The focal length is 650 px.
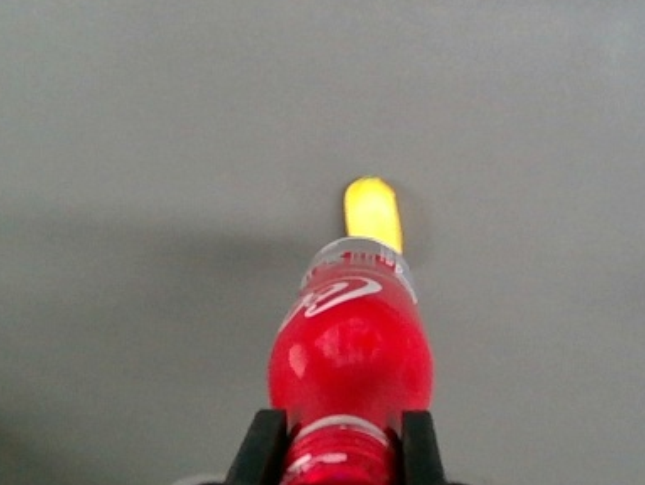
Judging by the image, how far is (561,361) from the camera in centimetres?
60.7

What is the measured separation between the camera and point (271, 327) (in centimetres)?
62.2

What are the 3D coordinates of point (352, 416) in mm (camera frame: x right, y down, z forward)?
(7, 38, 143)

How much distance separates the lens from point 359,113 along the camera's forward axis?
559 mm

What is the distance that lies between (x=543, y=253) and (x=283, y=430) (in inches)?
18.92

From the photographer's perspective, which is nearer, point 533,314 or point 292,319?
point 292,319

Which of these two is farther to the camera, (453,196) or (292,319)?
(453,196)

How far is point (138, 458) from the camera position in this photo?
0.675 m

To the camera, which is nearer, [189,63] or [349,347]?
[349,347]

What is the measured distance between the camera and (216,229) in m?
0.600

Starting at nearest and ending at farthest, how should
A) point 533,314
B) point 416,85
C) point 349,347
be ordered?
point 349,347, point 416,85, point 533,314

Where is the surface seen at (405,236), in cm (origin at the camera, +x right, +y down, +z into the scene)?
(7.5, -0.5, 58.5)

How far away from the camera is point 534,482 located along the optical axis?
646 mm

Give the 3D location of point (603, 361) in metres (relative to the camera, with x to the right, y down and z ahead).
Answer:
(0.269, 0.114, 0.603)

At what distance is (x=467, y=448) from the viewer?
0.641 m

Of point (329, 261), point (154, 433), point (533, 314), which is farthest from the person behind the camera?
point (154, 433)

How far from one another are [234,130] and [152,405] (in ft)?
0.936

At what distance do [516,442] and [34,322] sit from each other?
0.481 metres

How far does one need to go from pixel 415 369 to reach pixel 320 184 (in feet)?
1.362

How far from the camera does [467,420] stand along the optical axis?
63.2 centimetres

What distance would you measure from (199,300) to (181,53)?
225mm

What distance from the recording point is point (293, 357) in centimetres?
17.1

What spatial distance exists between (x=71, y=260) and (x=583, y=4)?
50.8 centimetres
